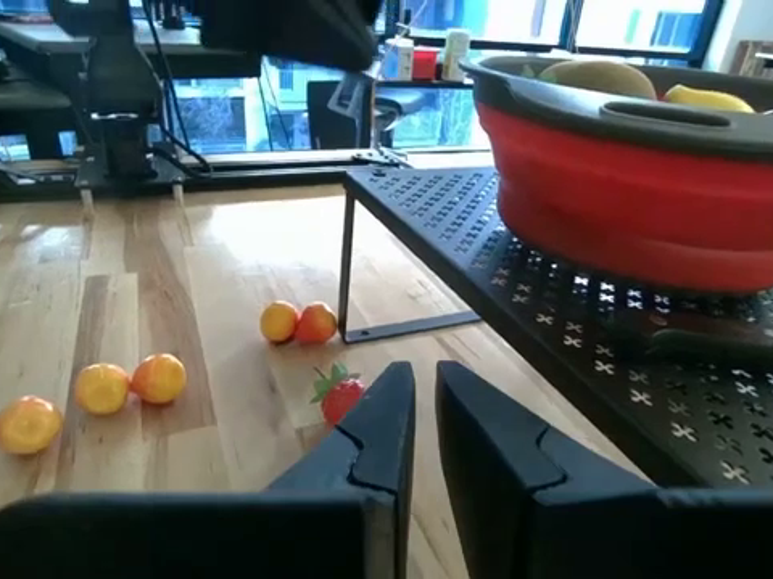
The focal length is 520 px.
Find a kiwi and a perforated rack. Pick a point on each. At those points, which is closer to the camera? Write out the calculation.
Kiwi: at (595, 74), depth ≈ 25.8 cm
Perforated rack: at (717, 425), depth ≈ 15.1 cm
Depths: 15.1 < 25.8
Closer: perforated rack
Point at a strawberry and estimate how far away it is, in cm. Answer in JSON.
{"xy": [337, 386], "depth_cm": 32.5}
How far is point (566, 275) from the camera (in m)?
0.230
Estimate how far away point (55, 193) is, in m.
0.646
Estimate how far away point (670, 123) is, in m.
0.160
